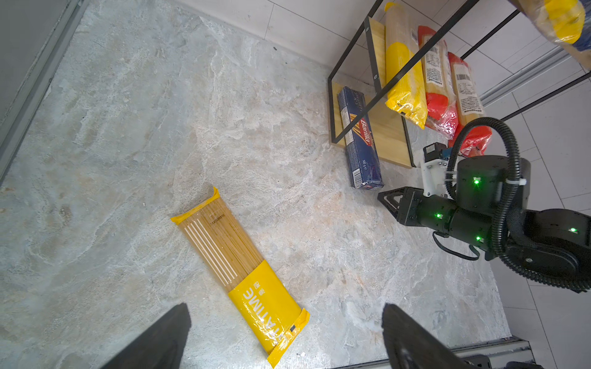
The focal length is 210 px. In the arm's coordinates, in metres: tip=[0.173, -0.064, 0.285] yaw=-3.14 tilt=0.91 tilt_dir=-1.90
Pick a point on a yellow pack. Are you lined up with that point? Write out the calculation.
Yellow pack: pixel (274, 315)
Where the gripper would land, going straight down: (222, 288)
Offset right in the picture ≈ 0.085 m
Offset up in the picture ≈ -0.040 m
Picture right, in the arm's axes = (cos(yaw), sin(yaw)) = (cos(-3.14), sin(-3.14)) = (-1.000, -0.002)
Picture up, in the arm's axes = (-sin(yaw), cos(yaw)) = (0.002, -1.000)
Move = offset right * picture right + offset up * picture up = 0.085 * (-1.000, -0.002) + (-0.040) * (0.002, -1.000) = (-0.085, 0.040) m
Target = tip + move = (0.173, -0.064) + (-0.085, 0.040) = (0.088, -0.024) m
Length of the move = sqrt((-0.085)^2 + 0.040^2) = 0.094 m
Lined up (within 0.02 m)? 0.094 >= 0.02, so no
